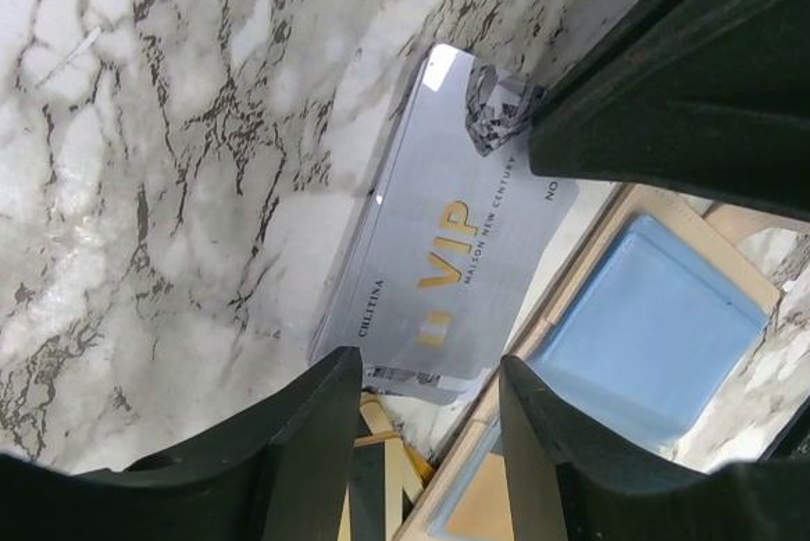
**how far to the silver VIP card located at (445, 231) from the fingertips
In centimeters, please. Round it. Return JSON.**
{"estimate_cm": 4}

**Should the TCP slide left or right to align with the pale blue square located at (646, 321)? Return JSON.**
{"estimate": "right"}

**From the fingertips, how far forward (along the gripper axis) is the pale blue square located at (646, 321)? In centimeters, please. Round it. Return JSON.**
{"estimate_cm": 4}

